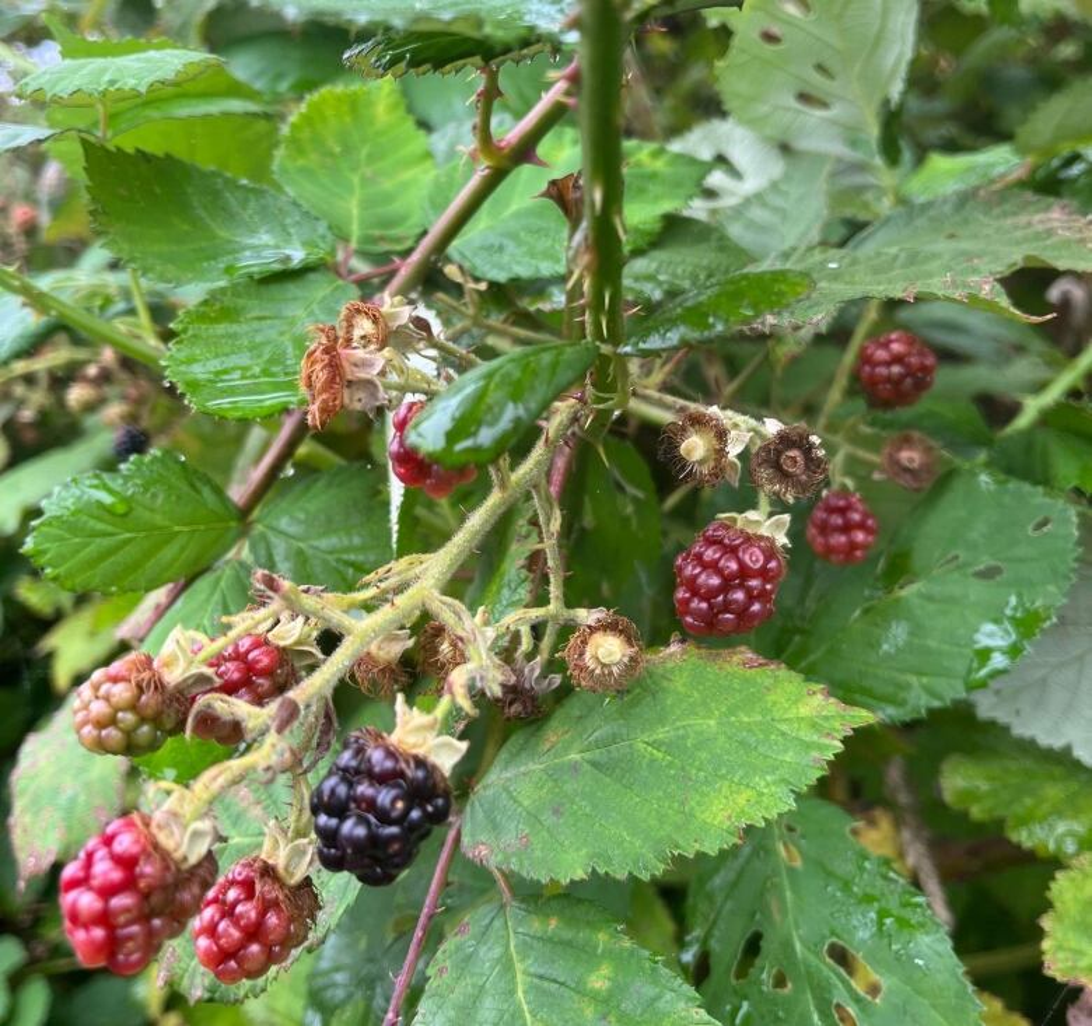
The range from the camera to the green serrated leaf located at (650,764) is 22 centimeters.
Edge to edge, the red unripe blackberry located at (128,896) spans 2 centimeters.
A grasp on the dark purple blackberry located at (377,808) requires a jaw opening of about 2 centimeters.
